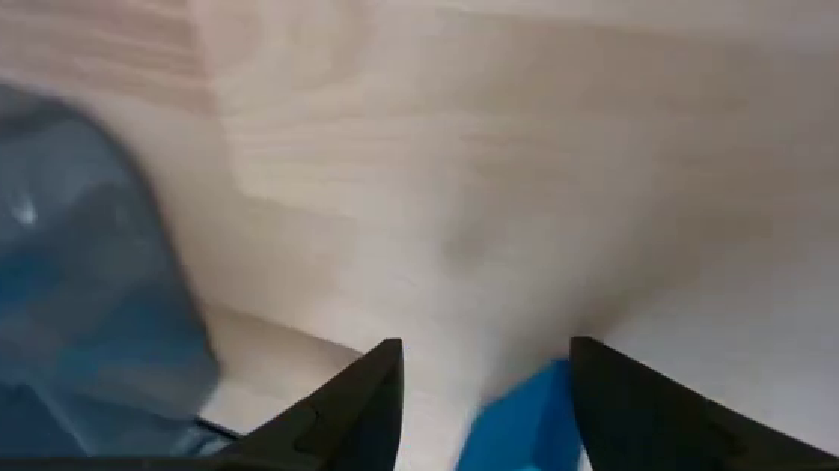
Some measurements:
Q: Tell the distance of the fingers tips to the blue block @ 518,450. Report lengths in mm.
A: 21 mm.
